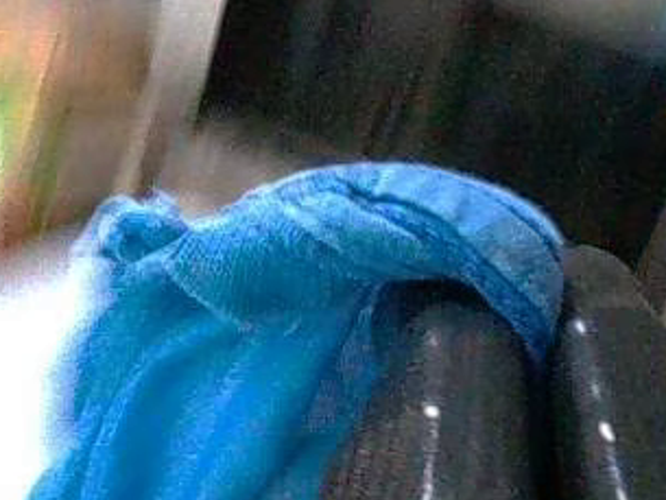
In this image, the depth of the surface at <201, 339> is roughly 128 mm.
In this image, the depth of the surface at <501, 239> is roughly 80 mm.
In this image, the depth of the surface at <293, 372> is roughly 109 mm.
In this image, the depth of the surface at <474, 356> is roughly 68 mm.
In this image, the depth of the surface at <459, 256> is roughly 80 mm.
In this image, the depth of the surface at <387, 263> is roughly 88 mm.
